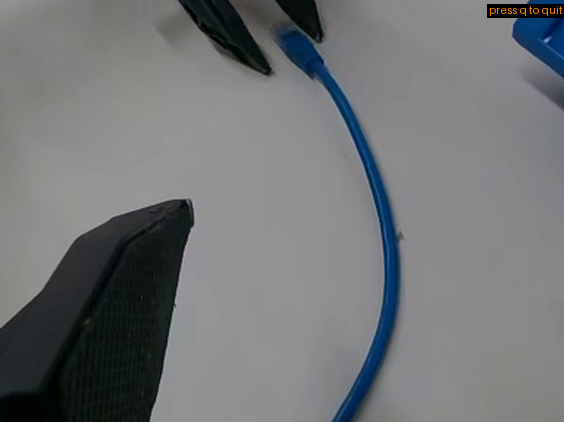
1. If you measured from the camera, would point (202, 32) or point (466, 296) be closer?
Point (466, 296).
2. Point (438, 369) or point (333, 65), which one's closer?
Point (438, 369).
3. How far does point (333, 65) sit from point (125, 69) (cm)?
Around 11.2 centimeters.
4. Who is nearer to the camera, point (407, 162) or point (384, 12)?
Point (407, 162).
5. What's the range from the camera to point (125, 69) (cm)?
Around 30.7 centimeters.
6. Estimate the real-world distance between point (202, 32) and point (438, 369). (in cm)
Around 21.2 centimeters.
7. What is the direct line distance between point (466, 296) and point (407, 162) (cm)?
Around 6.2 centimeters.
